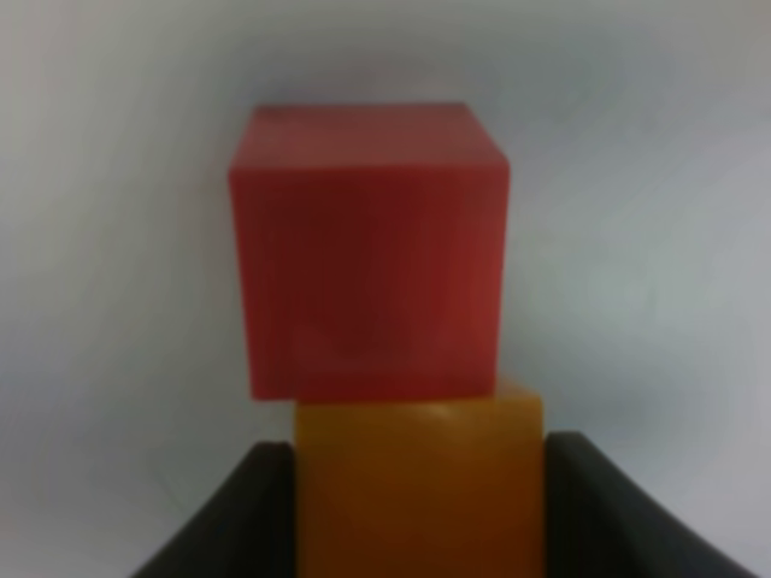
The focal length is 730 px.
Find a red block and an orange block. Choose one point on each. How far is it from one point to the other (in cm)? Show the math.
Red block: pixel (369, 248), depth ≈ 10.6 cm
Orange block: pixel (419, 483), depth ≈ 11.5 cm
Difference across the image ≈ 3.7 cm
Depth difference = 11.5 − 10.6 = 0.9 cm
Distance = √(difference across the image² + depth difference²) = √(3.7² + 0.9²) = 3.8 cm
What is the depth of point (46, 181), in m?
0.140
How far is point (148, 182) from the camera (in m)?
0.142
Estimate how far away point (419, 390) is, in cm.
11.5
